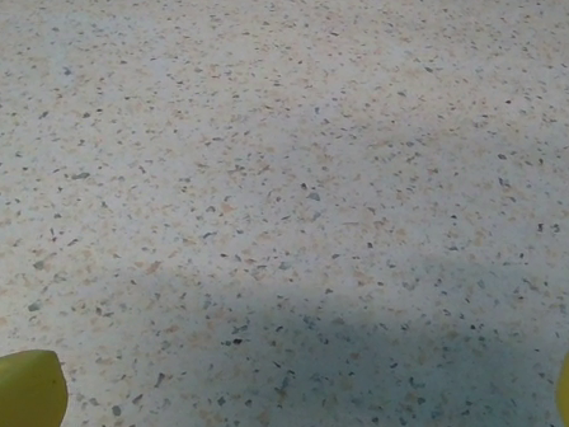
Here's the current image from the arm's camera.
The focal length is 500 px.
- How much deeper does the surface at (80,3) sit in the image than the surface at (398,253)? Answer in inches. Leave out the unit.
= 4.0
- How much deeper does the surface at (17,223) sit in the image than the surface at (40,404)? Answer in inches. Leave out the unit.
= 4.5
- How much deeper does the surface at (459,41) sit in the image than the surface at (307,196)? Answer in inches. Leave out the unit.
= 2.5
